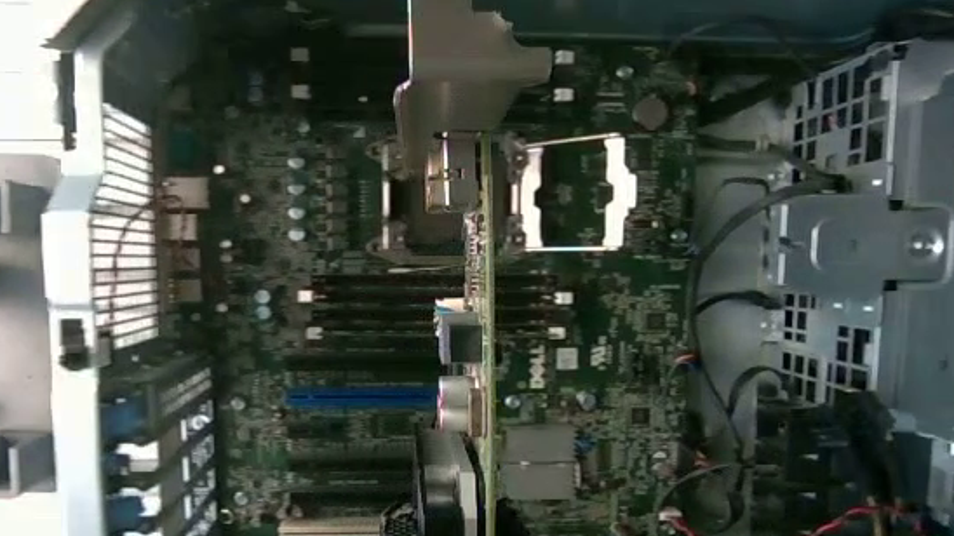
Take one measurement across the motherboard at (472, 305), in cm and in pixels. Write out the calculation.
True size ≈ 29.8 cm
Opposite edges: (178, 300), (683, 310)
Size in pixels = √((683 - 178)² + (310 - 300)²) = 505 px
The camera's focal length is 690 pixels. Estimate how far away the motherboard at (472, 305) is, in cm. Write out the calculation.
Depth = focal length × true size / size in pixels = 690 × 29.8 / 505 = 40.7 cm
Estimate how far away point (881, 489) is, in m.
0.340
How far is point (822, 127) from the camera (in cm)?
38.6
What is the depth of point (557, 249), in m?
0.389
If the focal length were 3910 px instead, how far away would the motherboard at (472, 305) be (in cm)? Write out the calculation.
Depth = focal length × true size / size in pixels = 3910 × 29.8 / 505 = 230.7 cm
